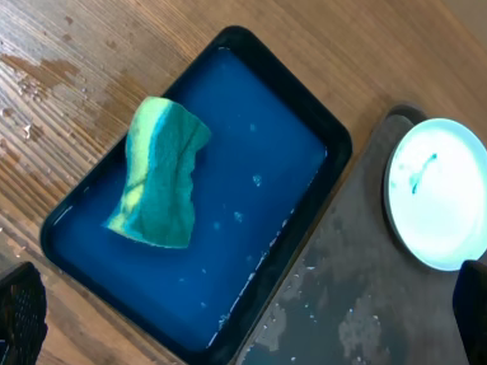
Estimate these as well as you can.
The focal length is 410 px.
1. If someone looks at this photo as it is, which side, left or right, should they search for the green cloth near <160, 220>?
left
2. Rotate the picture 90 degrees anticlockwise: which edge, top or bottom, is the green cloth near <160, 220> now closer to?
bottom
